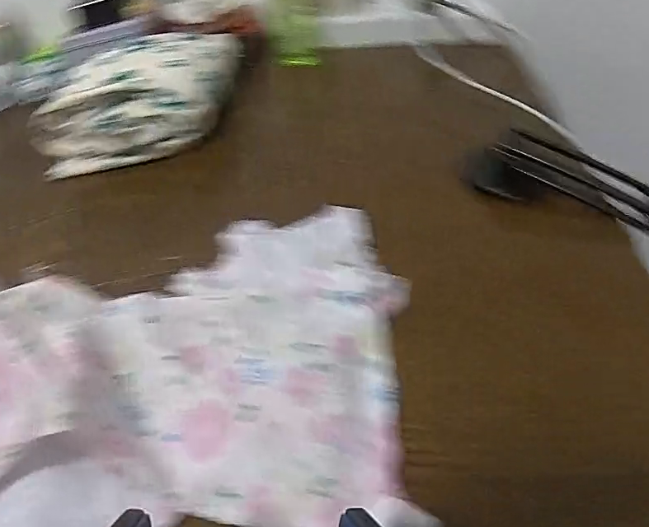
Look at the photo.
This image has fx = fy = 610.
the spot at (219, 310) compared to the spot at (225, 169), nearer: the spot at (219, 310)
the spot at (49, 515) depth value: 0.22 meters
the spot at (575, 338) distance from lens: 0.27 meters
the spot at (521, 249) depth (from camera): 0.32 meters
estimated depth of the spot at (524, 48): 0.62 meters
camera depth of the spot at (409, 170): 0.39 meters
